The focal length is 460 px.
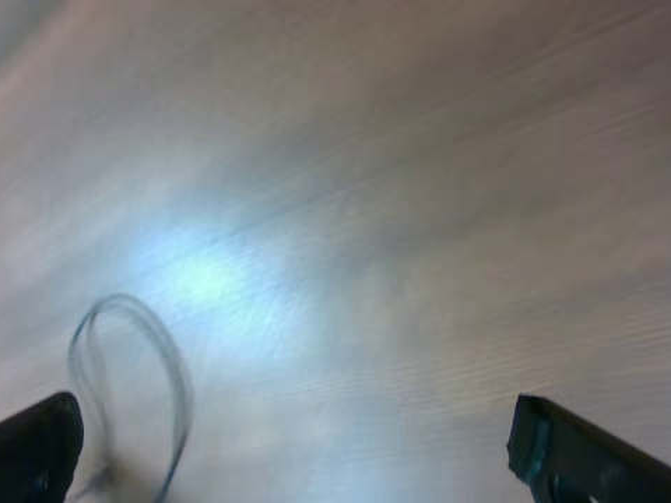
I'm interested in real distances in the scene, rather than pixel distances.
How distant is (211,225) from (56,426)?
0.25 m

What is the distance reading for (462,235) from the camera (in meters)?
0.26

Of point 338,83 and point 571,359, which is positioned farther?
point 338,83

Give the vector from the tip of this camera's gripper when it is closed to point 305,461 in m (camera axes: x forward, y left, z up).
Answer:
(0.226, 0.015, -0.115)

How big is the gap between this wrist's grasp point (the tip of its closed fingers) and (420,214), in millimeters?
190

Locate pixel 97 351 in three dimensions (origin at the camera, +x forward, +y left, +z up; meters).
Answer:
(0.386, 0.211, -0.088)

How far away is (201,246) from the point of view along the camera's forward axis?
32.8 cm

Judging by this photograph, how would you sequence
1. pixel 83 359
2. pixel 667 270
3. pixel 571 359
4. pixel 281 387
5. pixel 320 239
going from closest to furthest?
pixel 667 270, pixel 571 359, pixel 320 239, pixel 281 387, pixel 83 359

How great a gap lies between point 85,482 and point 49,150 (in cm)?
31.3

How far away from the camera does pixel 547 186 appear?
9.53 inches

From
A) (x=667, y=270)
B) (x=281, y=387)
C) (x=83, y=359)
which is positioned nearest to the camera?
(x=667, y=270)

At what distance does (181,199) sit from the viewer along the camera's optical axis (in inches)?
12.96

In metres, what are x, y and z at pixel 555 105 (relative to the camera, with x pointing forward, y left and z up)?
(0.235, -0.110, 0.074)

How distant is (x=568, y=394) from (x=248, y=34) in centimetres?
28.8

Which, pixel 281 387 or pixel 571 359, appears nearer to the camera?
pixel 571 359

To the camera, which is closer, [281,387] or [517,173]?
[517,173]

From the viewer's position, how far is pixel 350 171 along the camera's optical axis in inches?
10.98

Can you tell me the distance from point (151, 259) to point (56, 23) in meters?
0.21

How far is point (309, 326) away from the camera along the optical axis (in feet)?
1.00

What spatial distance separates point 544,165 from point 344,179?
0.11 metres

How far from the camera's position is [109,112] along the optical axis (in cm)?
34.3

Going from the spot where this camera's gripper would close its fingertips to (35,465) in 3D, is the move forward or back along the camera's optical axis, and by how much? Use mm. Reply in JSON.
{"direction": "back", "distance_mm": 20}

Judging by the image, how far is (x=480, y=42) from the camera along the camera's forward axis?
0.24 meters

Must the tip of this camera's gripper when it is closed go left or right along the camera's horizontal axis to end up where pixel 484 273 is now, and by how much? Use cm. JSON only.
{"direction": "right", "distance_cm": 9.0}

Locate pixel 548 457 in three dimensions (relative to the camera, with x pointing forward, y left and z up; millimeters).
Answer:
(87, -40, -39)

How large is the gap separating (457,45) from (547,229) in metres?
0.11

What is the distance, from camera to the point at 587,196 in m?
0.24
